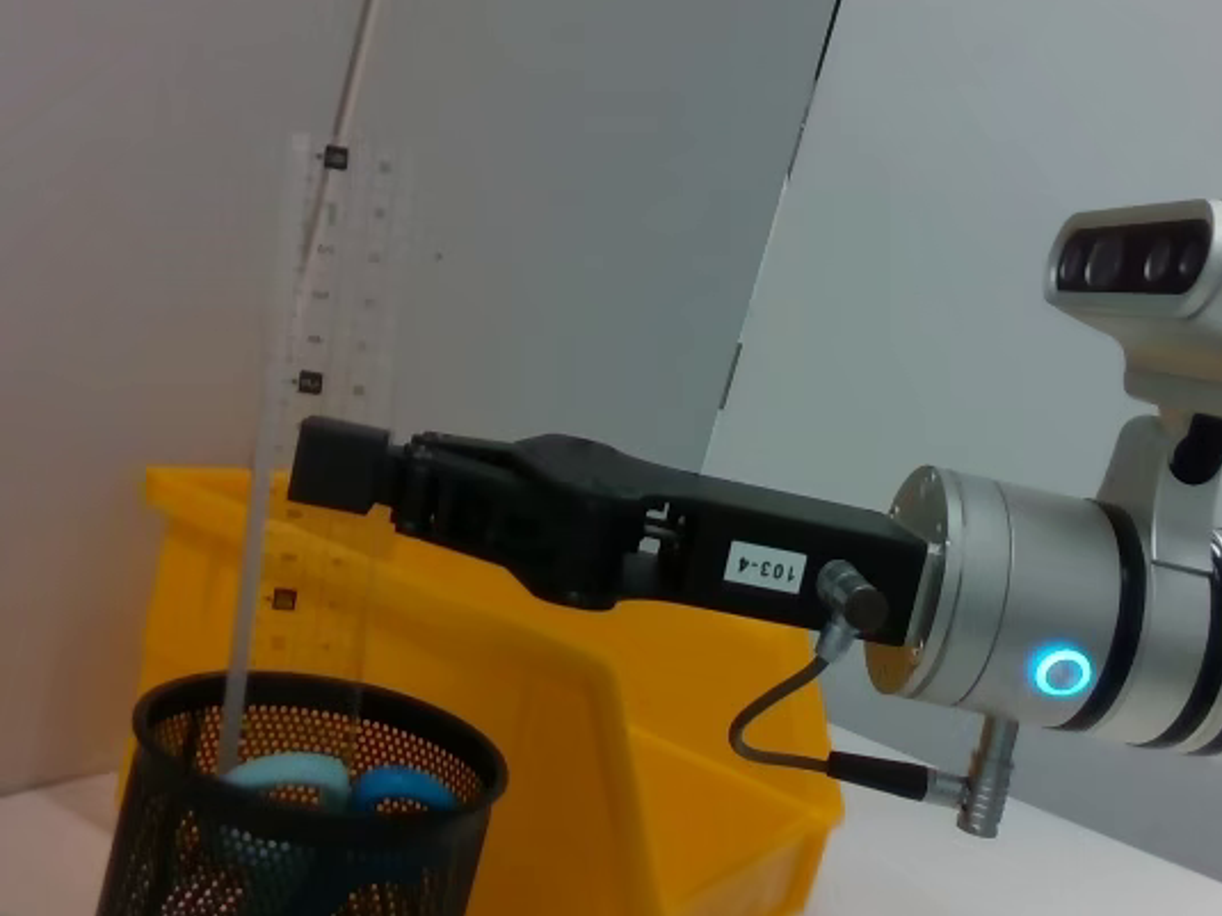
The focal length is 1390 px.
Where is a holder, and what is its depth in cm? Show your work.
Pixel: (293, 834)
Opposite edges: (119, 813), (473, 882)
Size in the image = sqrt((473 - 119)^2 + (882 - 813)^2) = 361 px
Real size: about 7.6 cm
Depth = focal length * real size / size in the image = 1390 * 7.6 / 361 = 29.3 cm
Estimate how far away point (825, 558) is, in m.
0.33
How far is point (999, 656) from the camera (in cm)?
33.3
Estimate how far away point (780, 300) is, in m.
0.88
